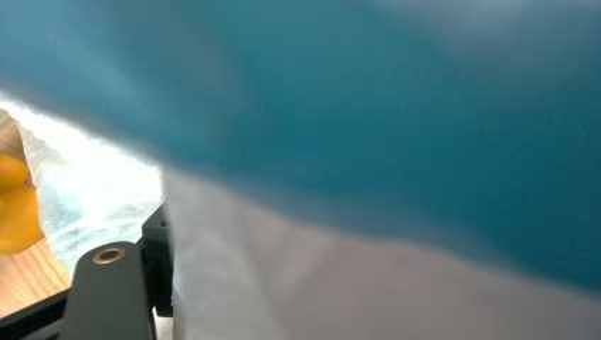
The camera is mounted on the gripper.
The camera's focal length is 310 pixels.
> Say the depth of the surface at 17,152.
Somewhere near 233 mm.
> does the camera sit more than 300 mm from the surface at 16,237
No
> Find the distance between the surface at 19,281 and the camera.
177 mm, roughly.
